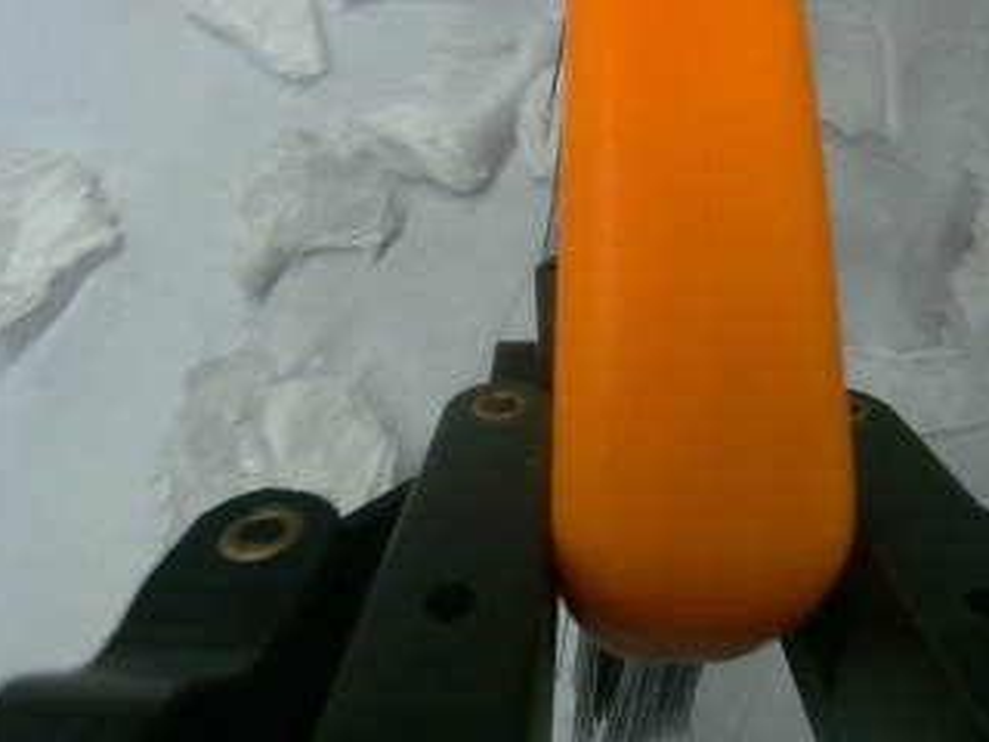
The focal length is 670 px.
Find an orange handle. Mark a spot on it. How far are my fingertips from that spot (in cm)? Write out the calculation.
Where the fingertips would meet: at (617, 342), depth ≈ 10.8 cm
Orange handle: at (703, 505), depth ≈ 6.1 cm
Forward = object depth - fingertip depth = 6.1 - 10.8 = -4.7 cm
Right of the fingertips ≈ 0.6 cm
Down from the fingertips ≈ 1.7 cm
Total distance = √(forward² + right² + down²) = √((-4.7)² + 0.6² + 1.7²) = 5.0 cm
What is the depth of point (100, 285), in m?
0.19
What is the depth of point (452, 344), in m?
0.18
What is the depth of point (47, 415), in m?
0.18
